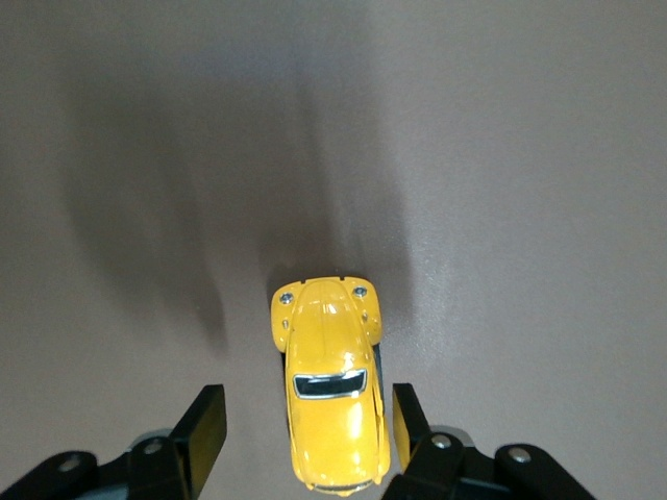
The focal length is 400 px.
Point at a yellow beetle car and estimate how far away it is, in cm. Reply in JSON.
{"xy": [325, 318], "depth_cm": 15.3}
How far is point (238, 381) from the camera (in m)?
0.19
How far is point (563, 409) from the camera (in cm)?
19.7
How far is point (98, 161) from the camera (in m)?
0.17
